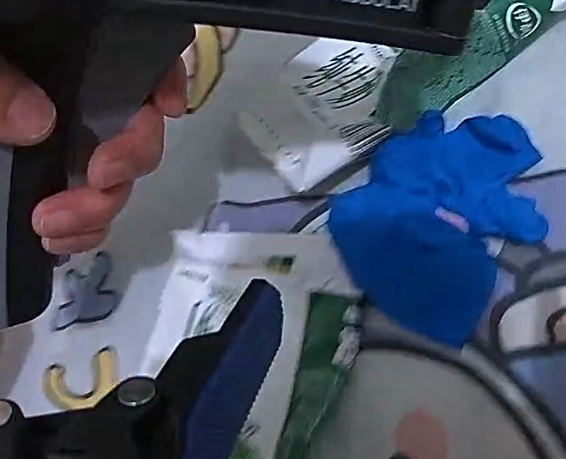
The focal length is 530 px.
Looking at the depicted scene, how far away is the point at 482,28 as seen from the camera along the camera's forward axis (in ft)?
0.62

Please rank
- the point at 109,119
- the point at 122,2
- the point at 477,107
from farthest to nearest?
the point at 477,107
the point at 109,119
the point at 122,2

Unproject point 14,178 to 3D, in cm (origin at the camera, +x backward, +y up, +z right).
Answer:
(-14.2, 1.1, -8.1)

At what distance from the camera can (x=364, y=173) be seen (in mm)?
199

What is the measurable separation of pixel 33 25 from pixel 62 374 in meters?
0.20

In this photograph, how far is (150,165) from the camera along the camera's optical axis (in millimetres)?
163

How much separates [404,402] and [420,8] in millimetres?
120

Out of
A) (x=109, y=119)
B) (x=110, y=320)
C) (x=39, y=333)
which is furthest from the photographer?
(x=39, y=333)

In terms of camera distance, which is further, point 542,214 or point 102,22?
point 542,214

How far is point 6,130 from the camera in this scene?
4.52 inches

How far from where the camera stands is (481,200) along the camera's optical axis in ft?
0.53

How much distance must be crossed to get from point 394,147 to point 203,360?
0.10 metres

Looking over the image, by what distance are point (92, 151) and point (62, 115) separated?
0.071 feet

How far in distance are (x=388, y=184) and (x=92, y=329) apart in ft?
0.57

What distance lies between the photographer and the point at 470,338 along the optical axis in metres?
0.16

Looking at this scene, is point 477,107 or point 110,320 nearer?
point 477,107

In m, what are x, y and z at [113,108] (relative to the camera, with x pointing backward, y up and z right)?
(-0.147, 0.033, -0.051)

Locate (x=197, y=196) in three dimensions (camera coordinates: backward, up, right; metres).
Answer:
(-0.262, 0.015, -0.043)

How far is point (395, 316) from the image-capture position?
168 millimetres

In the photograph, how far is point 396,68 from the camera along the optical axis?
19.8cm

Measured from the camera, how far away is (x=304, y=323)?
0.592 feet

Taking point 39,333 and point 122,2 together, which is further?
point 39,333
